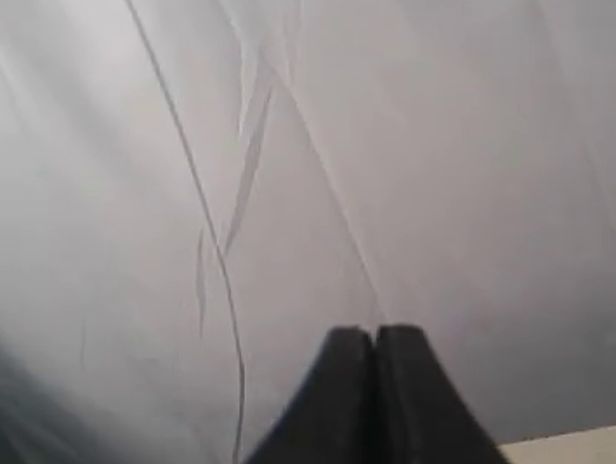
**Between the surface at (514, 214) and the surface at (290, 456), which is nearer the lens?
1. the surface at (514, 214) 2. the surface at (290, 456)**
2

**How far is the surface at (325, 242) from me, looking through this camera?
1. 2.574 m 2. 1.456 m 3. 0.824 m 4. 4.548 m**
3

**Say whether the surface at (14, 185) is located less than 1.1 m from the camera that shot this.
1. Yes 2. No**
1

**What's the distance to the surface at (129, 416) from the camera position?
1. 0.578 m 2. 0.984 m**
2

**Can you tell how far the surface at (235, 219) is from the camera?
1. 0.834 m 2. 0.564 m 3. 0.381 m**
1

